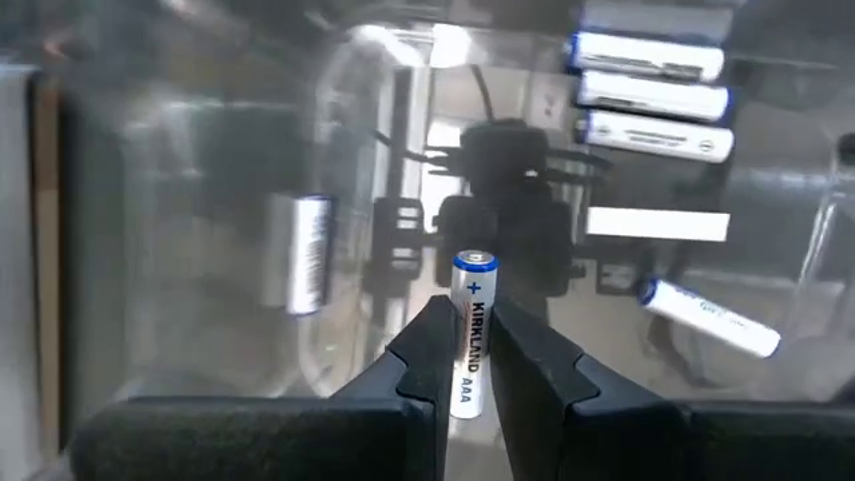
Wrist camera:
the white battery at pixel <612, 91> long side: 4 cm
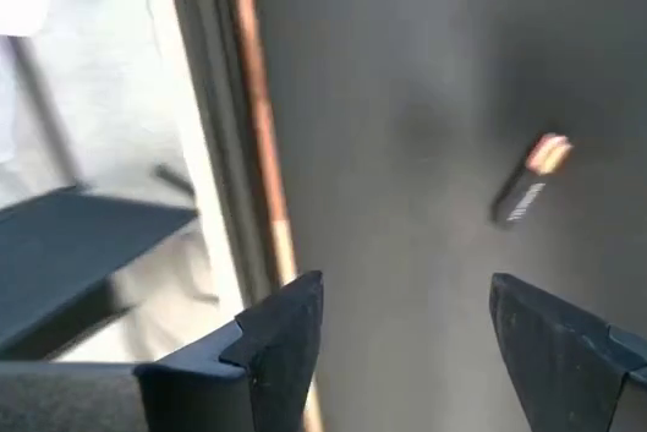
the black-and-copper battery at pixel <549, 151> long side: 5 cm
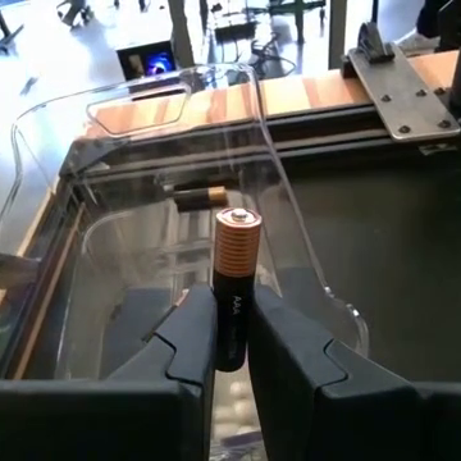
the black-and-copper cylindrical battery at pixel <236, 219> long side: 4 cm
